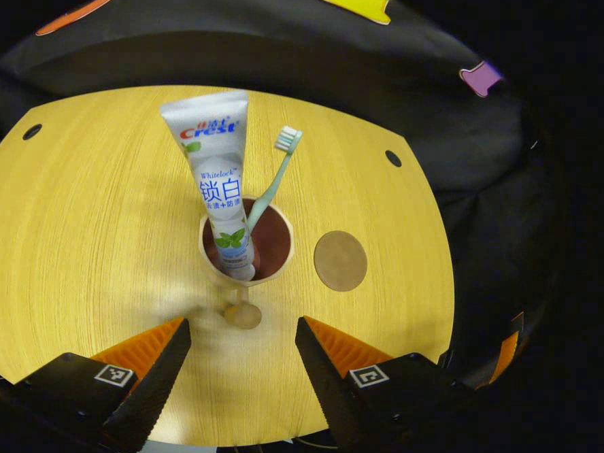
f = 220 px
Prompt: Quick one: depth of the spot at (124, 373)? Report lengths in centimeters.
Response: 4.6

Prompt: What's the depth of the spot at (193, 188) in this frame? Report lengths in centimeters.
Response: 23.6

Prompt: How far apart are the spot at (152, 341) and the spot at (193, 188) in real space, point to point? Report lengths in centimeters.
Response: 20.4

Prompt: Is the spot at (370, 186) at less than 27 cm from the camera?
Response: No.

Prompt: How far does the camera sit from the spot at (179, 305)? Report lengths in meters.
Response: 0.182

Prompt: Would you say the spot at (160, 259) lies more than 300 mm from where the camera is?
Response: No.

